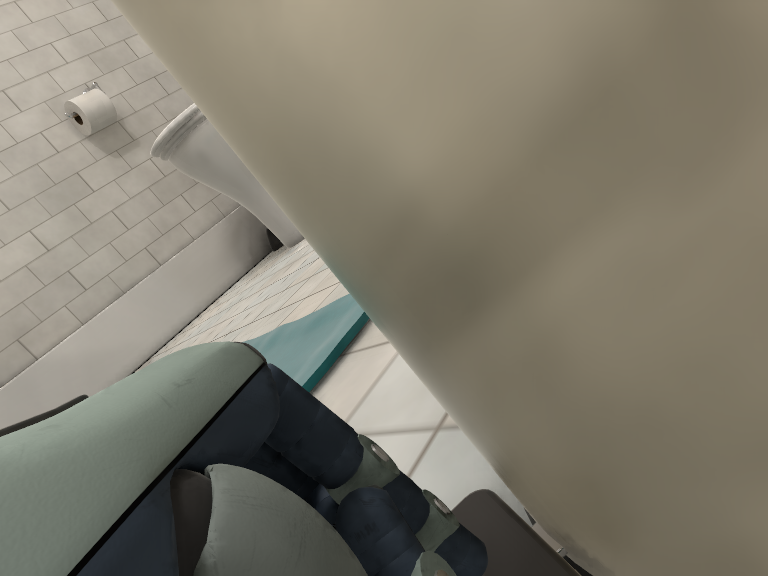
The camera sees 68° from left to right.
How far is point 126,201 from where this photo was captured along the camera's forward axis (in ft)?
5.954

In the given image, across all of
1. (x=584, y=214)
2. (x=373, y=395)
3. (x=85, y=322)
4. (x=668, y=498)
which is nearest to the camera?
(x=584, y=214)

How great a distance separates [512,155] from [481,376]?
48mm

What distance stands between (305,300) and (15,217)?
123.1 cm

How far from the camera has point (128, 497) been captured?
6.6 centimetres

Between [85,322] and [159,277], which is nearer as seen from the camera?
[85,322]

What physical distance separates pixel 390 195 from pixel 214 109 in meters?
0.045

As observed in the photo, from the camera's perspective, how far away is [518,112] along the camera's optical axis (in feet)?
0.249

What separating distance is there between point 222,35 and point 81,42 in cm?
215.0

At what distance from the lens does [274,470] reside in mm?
134

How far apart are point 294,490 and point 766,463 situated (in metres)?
0.099

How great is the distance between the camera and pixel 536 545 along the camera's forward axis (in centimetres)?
15.0

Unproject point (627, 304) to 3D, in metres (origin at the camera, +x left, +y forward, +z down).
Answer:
(-0.037, 0.085, 0.002)

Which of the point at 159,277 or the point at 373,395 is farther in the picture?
the point at 159,277

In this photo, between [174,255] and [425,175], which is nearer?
[425,175]

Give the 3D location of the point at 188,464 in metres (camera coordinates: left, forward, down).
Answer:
(0.028, 0.081, 0.025)

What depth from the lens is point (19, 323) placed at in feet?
5.096

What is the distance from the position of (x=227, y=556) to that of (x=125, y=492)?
0.015m

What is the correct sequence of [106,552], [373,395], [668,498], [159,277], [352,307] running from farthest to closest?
[159,277] → [352,307] → [373,395] → [668,498] → [106,552]

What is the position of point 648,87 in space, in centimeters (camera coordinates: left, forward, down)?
(-3.3, 7.1, -2.5)

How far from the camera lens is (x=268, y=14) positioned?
0.274ft

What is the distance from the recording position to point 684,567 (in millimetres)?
113

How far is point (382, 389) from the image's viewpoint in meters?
0.383
